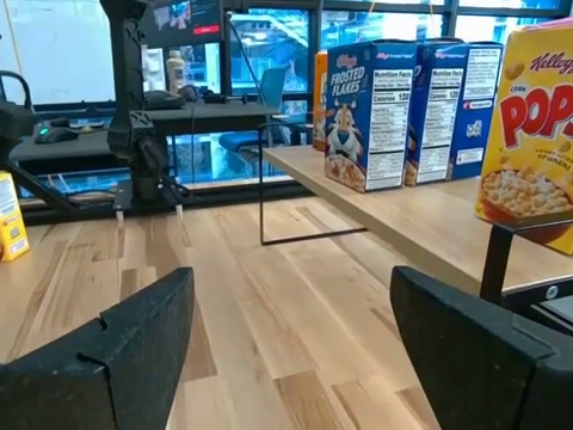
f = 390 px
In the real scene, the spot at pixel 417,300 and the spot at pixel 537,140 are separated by 19.5 centimetres, point to point.
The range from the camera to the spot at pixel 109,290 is 45.9 centimetres.
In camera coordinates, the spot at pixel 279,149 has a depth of 52.9 centimetres.
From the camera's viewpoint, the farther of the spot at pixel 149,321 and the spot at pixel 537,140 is the spot at pixel 537,140.
